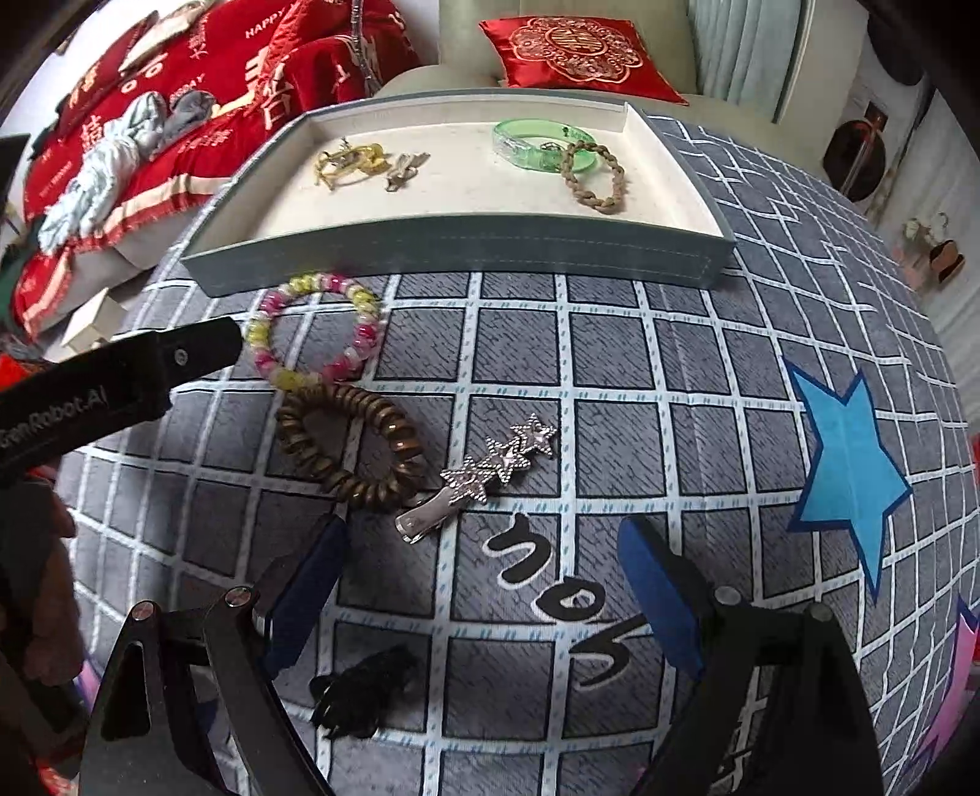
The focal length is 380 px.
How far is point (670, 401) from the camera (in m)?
0.137
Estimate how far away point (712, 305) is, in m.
0.160
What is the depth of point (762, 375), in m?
0.142
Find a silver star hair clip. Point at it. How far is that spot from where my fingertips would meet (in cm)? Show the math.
Where the fingertips would meet: pixel (483, 522), depth ≈ 12.9 cm
Silver star hair clip: pixel (467, 482), depth ≈ 12.5 cm
Forward = object depth - fingertip depth = 12.5 - 12.9 = -0.4 cm
Right of the fingertips ≈ -0.5 cm
Down from the fingertips ≈ -1.5 cm
Straight-line distance = √(forward² + right² + down²) = √((-0.4)² + (-0.5)² + (-1.5)²) = 1.6 cm
